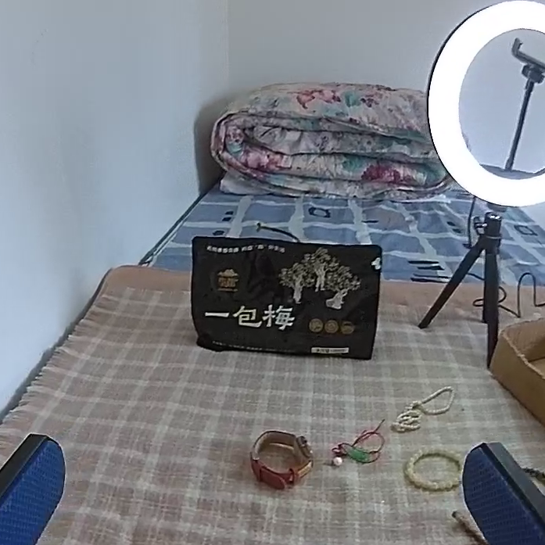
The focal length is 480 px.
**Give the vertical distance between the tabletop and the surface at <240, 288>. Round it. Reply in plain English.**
It's 8 cm up.

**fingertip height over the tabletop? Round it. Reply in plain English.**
The tips are 26 cm up.

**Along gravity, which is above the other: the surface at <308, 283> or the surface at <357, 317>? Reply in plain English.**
The surface at <308, 283> is higher.

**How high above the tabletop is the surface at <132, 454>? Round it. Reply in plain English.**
Its height is 0 cm.

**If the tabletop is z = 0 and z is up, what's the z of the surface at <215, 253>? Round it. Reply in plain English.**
Its height is 12 cm.

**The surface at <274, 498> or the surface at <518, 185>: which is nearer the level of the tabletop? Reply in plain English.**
It's the surface at <274, 498>.

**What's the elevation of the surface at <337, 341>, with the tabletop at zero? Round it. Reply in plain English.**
It's 2 cm up.

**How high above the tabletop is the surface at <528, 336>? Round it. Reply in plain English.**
It's 4 cm up.

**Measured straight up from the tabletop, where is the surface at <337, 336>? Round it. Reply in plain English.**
Its height is 3 cm.

